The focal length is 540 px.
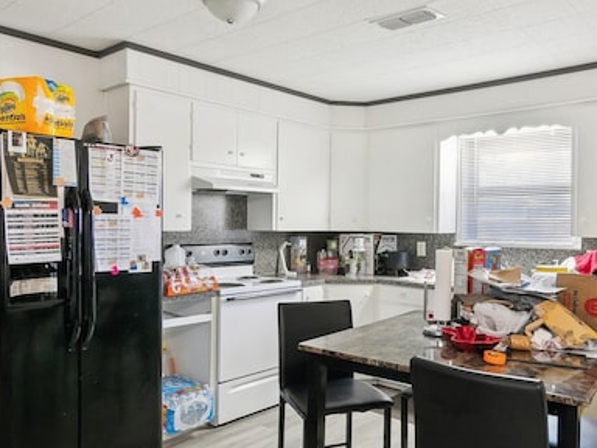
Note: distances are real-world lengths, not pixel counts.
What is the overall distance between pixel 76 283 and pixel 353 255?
8.61 ft

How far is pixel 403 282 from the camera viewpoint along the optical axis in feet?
13.6

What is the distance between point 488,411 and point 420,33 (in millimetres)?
2336

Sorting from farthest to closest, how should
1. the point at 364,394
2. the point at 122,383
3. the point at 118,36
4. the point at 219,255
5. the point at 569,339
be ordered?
the point at 219,255 > the point at 118,36 > the point at 122,383 > the point at 364,394 > the point at 569,339

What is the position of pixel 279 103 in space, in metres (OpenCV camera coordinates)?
(-0.14, -0.95, 4.33)

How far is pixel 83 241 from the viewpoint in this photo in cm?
261

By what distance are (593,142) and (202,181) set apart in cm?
262

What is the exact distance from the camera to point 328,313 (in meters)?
2.58

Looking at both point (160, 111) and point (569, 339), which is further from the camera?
point (160, 111)

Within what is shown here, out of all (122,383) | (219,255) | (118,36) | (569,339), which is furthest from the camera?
(219,255)

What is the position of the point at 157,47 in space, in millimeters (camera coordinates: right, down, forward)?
(-863, -1091, 3473)

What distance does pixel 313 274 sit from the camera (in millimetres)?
4677

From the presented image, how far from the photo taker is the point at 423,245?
4.67 metres

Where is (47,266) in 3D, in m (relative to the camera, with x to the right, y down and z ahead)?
(-1.12, 0.20, 2.51)

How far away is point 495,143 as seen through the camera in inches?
164

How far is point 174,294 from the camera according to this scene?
330cm

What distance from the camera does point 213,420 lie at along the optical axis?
3.50m

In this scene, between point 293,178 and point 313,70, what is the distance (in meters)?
0.90

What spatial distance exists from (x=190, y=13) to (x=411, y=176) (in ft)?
7.52

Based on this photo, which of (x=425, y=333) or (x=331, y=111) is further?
(x=331, y=111)

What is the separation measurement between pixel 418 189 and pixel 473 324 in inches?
103

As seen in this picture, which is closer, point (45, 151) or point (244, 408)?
point (45, 151)

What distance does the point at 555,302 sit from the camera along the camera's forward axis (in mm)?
1856
